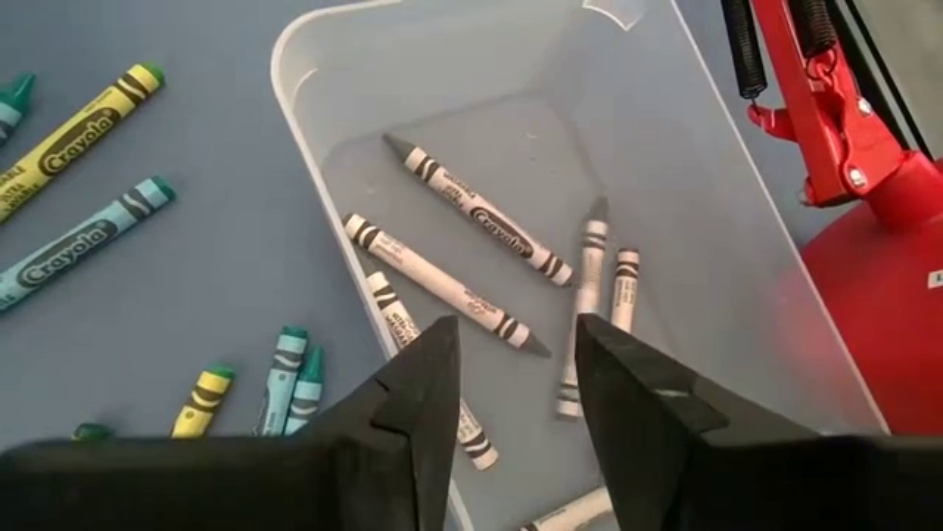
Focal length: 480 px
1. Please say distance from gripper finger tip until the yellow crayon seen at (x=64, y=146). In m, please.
0.156 m
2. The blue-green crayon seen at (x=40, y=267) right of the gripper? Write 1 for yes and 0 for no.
0
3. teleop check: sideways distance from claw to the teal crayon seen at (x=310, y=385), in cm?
6.3 cm left
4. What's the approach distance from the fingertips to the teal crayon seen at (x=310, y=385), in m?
0.037 m
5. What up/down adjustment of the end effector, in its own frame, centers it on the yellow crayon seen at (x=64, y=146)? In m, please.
0.037 m up
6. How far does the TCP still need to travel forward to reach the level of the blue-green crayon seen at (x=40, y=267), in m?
0.040 m
